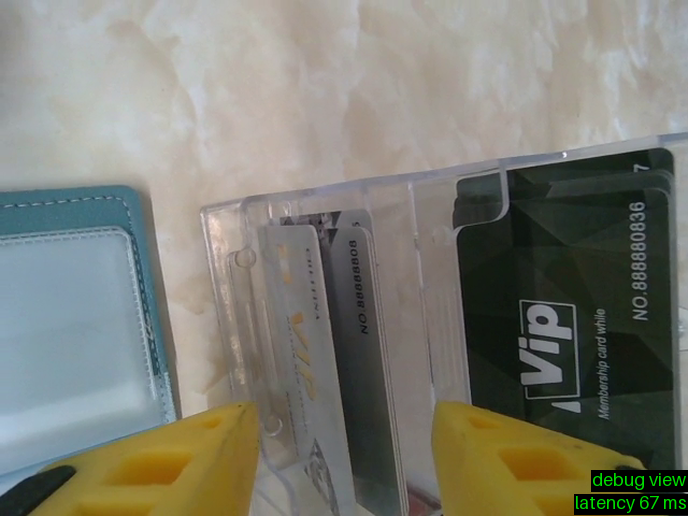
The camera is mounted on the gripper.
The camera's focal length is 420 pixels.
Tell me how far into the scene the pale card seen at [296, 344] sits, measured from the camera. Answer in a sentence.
The scene depth at the pale card seen at [296, 344] is 0.119 m.
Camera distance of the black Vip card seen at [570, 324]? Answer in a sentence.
The scene depth at the black Vip card seen at [570, 324] is 0.106 m.
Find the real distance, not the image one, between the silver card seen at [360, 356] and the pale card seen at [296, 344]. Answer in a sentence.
The straight-line distance between the silver card seen at [360, 356] and the pale card seen at [296, 344] is 0.020 m.
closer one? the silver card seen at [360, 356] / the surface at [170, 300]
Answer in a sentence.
Between the silver card seen at [360, 356] and the surface at [170, 300], the lens is nearest to the silver card seen at [360, 356].
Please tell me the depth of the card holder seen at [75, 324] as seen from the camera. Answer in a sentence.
The card holder seen at [75, 324] sits 0.115 m from the camera.
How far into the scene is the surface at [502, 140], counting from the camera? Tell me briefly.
The depth of the surface at [502, 140] is 0.202 m.
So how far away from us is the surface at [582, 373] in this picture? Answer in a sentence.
From the lens, the surface at [582, 373] is about 0.106 m away.
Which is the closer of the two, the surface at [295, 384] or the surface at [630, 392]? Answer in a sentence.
Of the two, the surface at [295, 384] and the surface at [630, 392], the one nearest the camera is the surface at [630, 392].
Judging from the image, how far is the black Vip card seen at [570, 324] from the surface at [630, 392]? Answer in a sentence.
Measured in 3D, the distance from the black Vip card seen at [570, 324] to the surface at [630, 392] is 0.020 m.
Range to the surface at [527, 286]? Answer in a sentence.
The distance from the camera to the surface at [527, 286] comes out to 0.111 m.
